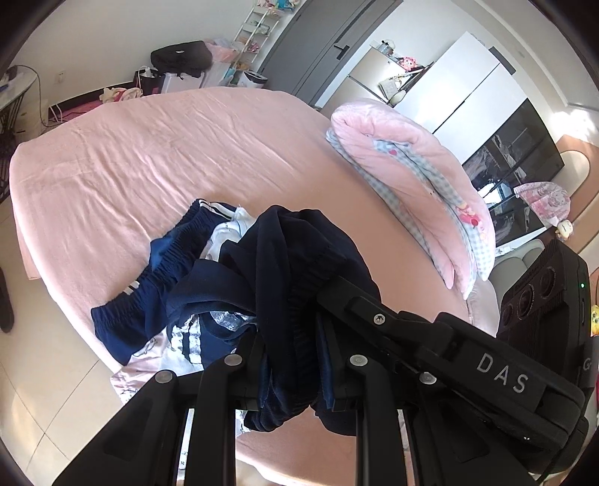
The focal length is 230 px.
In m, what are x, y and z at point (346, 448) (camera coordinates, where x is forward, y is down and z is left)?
(0.264, 0.306, -0.080)

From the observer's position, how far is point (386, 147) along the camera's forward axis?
0.753 m

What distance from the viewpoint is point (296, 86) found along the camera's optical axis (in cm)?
214.8

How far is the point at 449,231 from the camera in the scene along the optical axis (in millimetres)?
717

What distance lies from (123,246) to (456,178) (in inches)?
38.75

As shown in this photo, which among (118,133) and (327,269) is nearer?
(327,269)

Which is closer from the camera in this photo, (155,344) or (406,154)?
(155,344)

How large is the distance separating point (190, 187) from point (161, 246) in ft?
0.557

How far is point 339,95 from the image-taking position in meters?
1.752

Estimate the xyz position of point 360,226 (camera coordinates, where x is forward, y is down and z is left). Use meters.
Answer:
(0.651, -0.085, -0.187)

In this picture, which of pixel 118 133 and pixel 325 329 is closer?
pixel 325 329

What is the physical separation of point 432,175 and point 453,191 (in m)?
0.102

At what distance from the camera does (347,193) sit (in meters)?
0.732

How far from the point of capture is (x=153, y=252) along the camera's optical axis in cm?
25.7

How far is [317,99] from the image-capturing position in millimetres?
2157

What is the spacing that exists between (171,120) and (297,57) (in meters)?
2.424

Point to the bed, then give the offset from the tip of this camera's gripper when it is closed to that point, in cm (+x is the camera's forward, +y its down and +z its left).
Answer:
[124,157], offset (19.5, -22.6, 33.6)

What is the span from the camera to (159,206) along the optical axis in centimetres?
32.8
